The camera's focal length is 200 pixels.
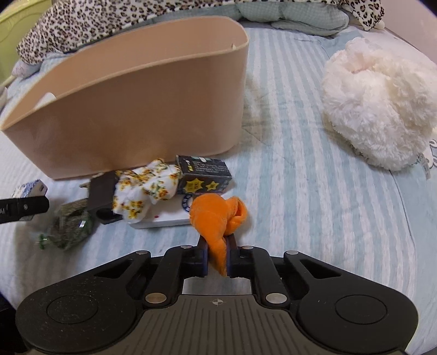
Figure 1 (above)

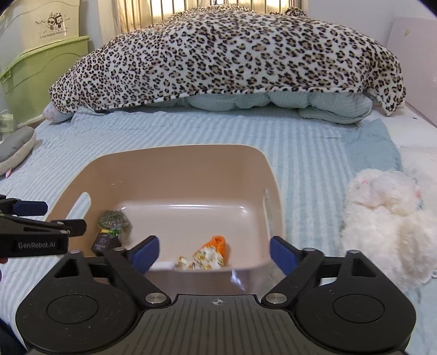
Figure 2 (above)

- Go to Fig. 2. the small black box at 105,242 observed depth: 27.5 cm
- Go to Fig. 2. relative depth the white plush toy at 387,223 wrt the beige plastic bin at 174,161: -12.1 cm
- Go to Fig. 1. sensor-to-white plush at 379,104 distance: 15.2 cm
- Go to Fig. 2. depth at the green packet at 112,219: 31.7 cm
